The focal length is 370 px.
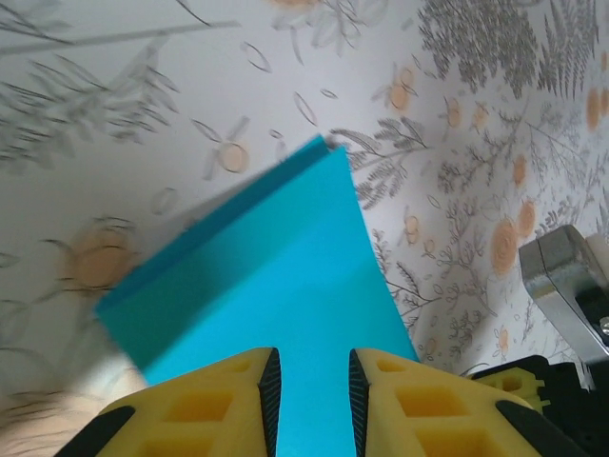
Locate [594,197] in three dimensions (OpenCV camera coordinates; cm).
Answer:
(29.4, -3.2, 37.6)

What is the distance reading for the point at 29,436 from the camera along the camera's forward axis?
89 mm

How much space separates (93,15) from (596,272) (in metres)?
0.167

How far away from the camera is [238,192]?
12.0 centimetres

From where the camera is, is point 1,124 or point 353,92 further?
point 353,92

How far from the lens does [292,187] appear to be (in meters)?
0.132

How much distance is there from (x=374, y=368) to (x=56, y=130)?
91 mm

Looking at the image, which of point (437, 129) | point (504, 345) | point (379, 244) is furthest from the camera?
point (504, 345)

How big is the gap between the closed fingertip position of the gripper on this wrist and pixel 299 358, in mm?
50

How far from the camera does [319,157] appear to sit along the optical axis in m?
0.140

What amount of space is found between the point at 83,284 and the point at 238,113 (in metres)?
0.066

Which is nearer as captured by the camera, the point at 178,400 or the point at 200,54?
the point at 178,400

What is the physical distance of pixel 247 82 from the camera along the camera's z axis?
0.119 meters

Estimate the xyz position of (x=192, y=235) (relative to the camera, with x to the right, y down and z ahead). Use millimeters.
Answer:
(-34, 2, 111)

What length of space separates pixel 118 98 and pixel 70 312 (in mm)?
56

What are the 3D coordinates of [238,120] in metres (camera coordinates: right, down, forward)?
(-0.022, -0.035, 0.118)

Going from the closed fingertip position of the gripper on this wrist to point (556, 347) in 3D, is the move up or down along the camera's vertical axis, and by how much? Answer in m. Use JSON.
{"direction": "down", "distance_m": 0.073}

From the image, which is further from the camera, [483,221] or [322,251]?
[483,221]

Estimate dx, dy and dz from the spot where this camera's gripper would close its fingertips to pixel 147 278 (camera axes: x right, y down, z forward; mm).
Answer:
(-47, -21, 10)

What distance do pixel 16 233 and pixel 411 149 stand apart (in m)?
0.153

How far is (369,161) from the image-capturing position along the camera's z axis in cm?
15.8

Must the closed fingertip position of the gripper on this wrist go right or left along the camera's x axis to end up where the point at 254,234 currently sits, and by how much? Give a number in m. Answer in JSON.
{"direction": "left", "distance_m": 0.020}

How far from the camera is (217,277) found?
11.6 centimetres

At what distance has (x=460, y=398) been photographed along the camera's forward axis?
66 millimetres

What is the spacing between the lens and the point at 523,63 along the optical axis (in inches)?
9.78

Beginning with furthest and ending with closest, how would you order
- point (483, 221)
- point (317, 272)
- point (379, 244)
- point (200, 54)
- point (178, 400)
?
point (483, 221) → point (379, 244) → point (317, 272) → point (200, 54) → point (178, 400)

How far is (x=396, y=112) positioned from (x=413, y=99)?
1.5 cm
